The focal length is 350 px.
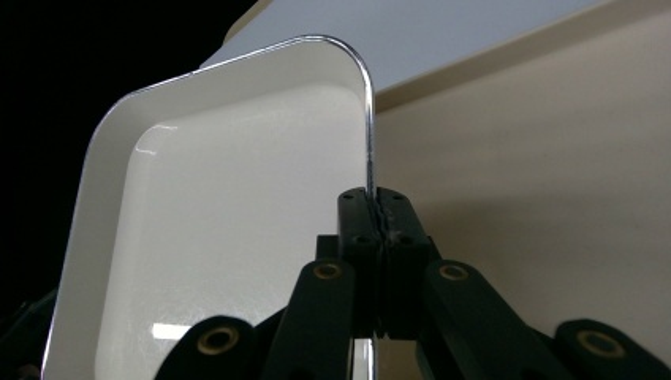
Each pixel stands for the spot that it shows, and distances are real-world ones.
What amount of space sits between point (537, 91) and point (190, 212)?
188 millimetres

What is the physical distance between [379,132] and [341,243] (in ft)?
0.468

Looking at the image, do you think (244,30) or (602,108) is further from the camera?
(244,30)

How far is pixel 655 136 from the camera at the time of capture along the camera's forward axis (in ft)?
0.371

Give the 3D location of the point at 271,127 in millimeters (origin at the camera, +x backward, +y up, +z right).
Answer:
(-188, 34, -35)

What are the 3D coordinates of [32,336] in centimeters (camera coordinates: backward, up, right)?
(-29.6, -12.7, -26.2)

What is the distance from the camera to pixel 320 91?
0.576ft

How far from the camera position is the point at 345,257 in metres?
0.076

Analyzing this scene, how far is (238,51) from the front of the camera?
47.2 centimetres

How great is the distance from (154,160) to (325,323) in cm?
21.1

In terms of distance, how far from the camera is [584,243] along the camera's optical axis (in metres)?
0.118

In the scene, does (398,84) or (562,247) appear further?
(398,84)

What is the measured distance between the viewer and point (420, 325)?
7.4 cm

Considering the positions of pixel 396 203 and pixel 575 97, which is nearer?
pixel 396 203

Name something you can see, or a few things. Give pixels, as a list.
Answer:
- dish (214, 230)

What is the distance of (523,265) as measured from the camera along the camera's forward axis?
12.9cm

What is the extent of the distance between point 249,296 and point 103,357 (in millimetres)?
113

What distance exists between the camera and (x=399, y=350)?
0.151 metres
